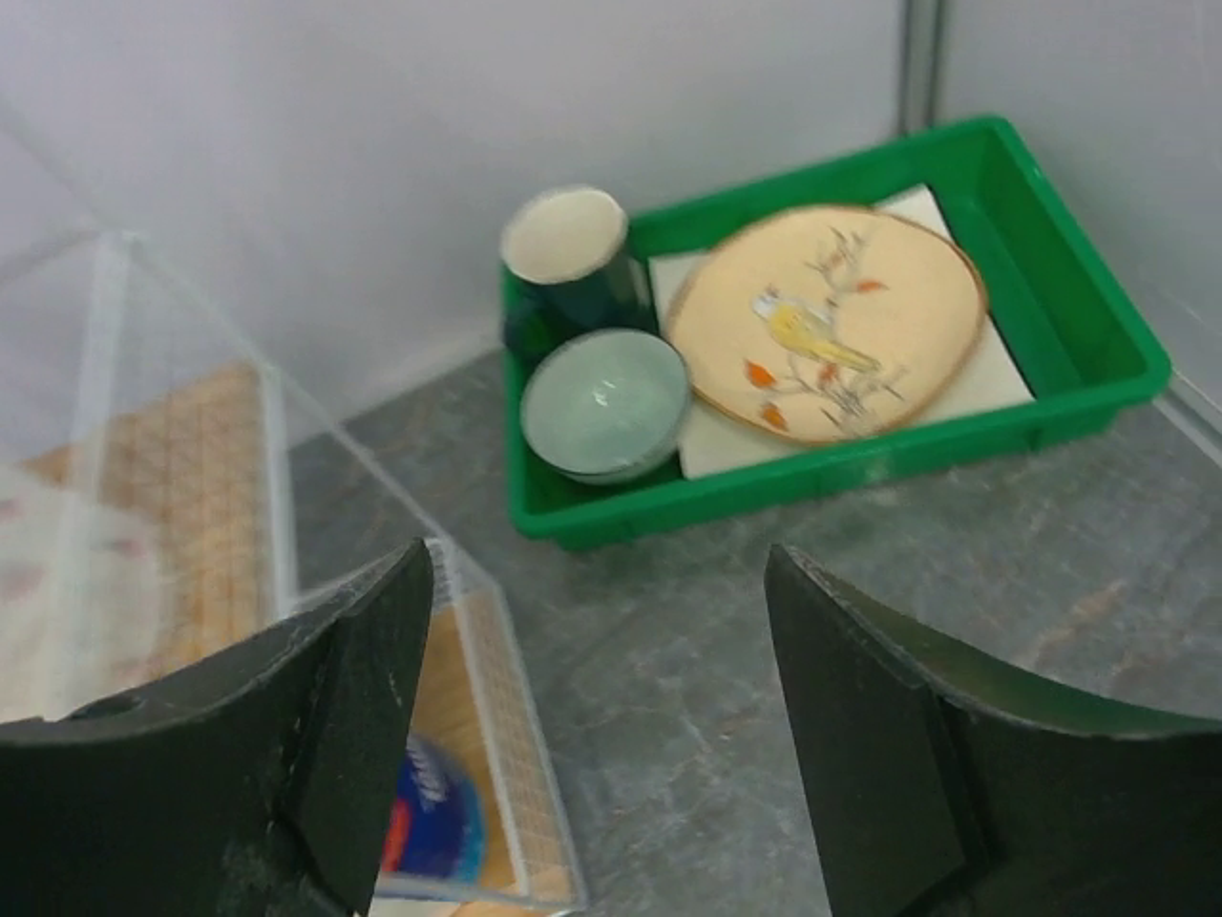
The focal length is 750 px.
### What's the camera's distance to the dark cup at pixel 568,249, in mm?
492 mm.

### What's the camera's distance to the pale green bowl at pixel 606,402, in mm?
490 mm.

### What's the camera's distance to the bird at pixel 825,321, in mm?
507 mm.

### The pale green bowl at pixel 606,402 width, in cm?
11 cm.

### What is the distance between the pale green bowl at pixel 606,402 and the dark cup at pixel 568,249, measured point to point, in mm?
104 mm.

